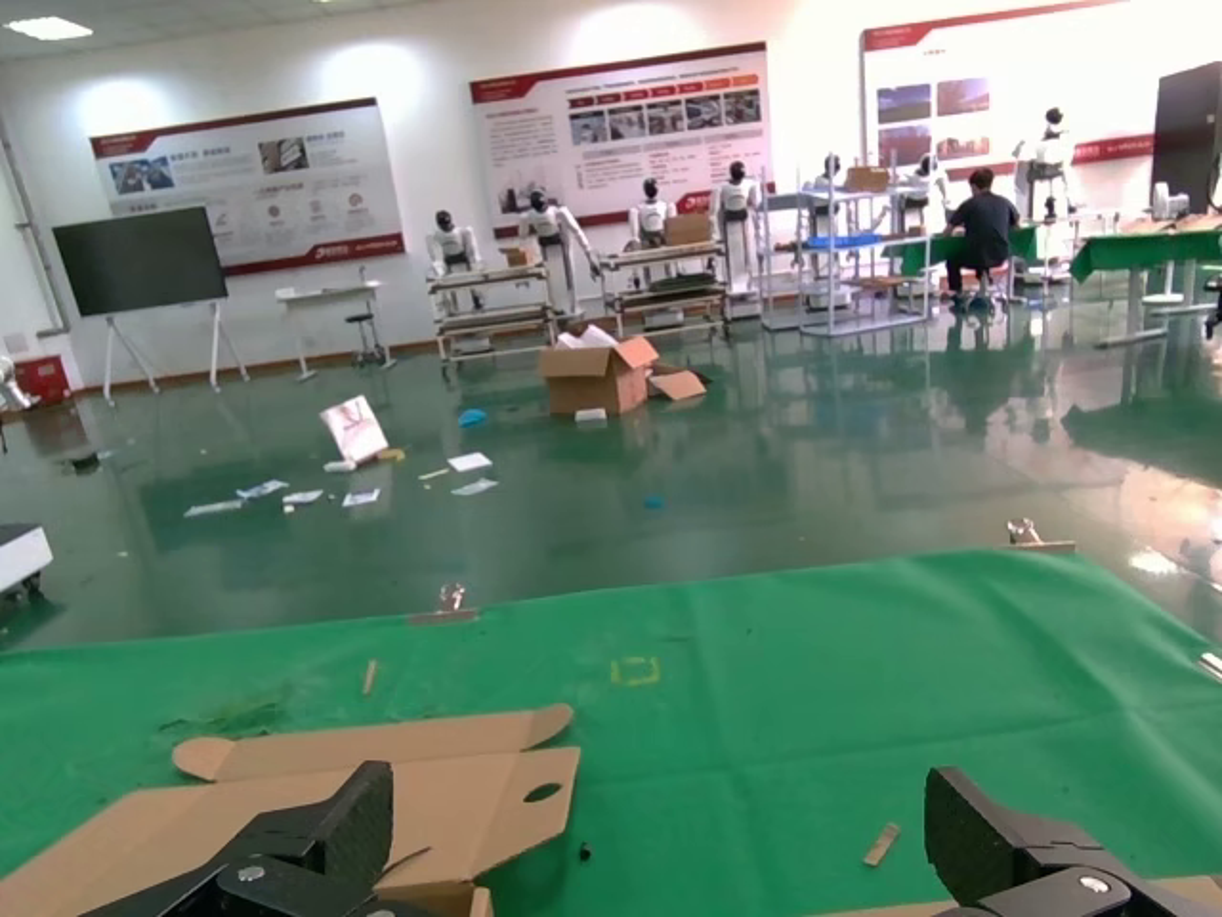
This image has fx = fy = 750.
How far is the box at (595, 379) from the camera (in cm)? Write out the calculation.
True size ≈ 57.0 cm
Edge pixels: (548, 386), (647, 373)
Apparent size = √((647 - 548)² + (386 - 373)²) = 100 px
Distance = focal length × true size / apparent size = 750 × 57.0 / 100 = 427.5 cm
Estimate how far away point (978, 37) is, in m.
4.655
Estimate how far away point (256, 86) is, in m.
4.813
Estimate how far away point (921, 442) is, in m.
3.429
